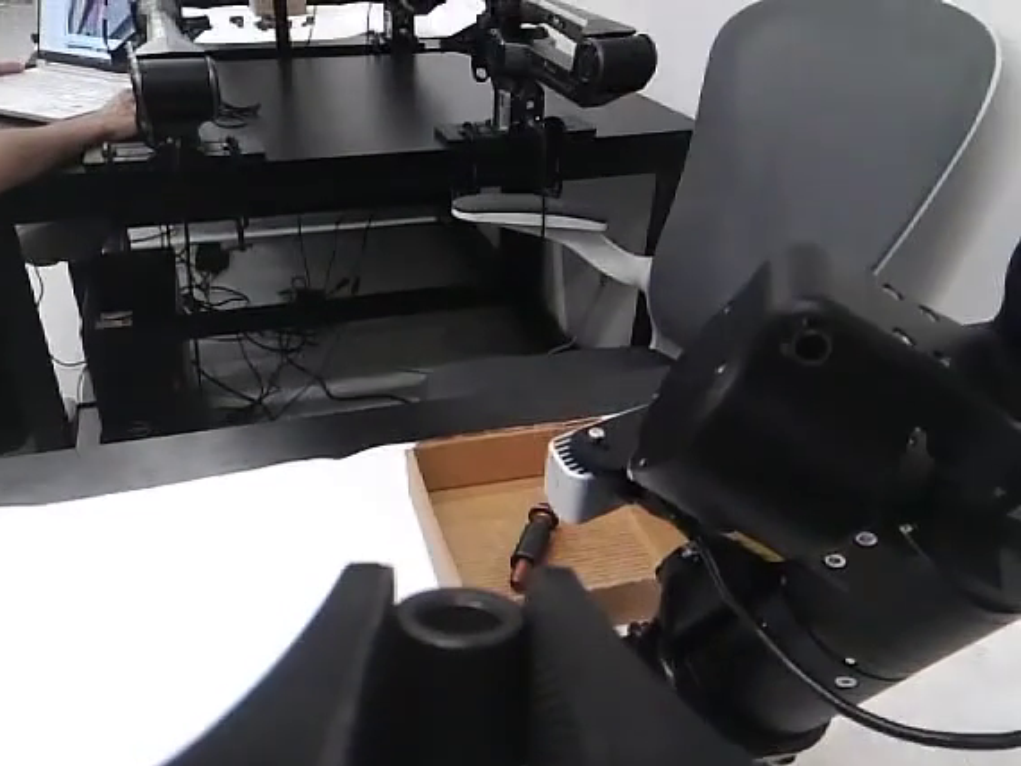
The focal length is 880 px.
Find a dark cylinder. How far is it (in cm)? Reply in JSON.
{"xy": [457, 652], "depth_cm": 9.7}
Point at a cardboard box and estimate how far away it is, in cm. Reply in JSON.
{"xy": [477, 484], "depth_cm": 62.2}
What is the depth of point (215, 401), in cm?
204.6
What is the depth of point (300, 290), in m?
2.44
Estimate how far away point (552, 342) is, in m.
2.26
